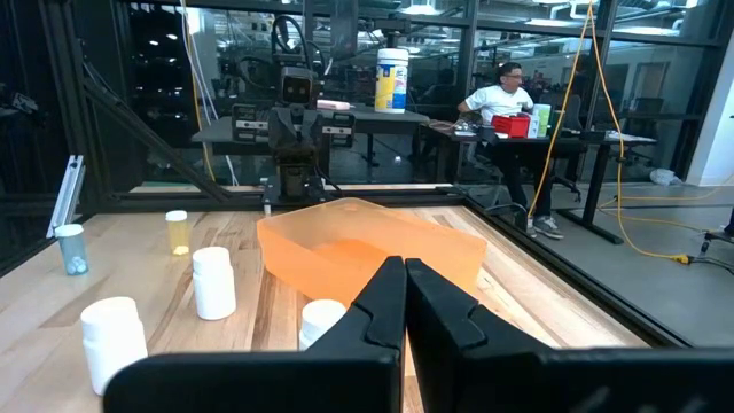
Estimate the actual length of one of the bottles. Report lengths in inches. Tell me briefly. -> Roughly 3.1 in.
How far off is the bottles from whoever took this picture, in inches? Tell me briefly. -> The depth is 15.5 in.
